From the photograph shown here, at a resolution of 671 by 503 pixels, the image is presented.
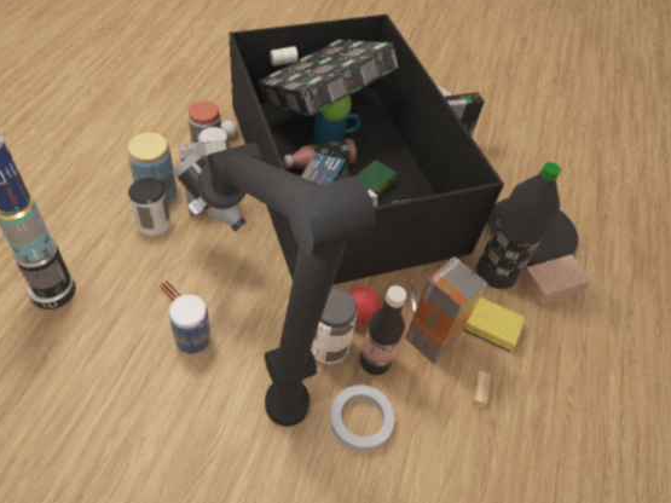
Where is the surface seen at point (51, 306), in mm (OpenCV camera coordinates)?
(-544, 106, 1107)

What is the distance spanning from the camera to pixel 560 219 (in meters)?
1.377

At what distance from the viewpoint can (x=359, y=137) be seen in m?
1.498

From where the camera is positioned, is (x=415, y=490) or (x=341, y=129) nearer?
(x=415, y=490)

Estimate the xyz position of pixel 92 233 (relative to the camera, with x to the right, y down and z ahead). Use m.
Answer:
(-0.520, -0.037, 1.238)

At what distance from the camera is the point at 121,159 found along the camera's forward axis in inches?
54.29

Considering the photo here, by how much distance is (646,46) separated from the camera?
1.879 metres

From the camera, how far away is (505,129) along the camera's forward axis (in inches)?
61.89

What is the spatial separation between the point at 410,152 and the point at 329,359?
623 mm

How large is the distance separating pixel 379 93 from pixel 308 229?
1.148 meters

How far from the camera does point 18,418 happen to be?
0.989m

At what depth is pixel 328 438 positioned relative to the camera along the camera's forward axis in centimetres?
102.7

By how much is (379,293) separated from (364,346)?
177mm

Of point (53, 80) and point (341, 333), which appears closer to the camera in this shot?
point (341, 333)

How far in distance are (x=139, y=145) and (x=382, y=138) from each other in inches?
24.02

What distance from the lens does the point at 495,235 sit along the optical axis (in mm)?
1176

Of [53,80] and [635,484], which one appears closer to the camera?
[635,484]

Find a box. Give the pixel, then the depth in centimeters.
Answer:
(328, 75), 124.9 centimeters
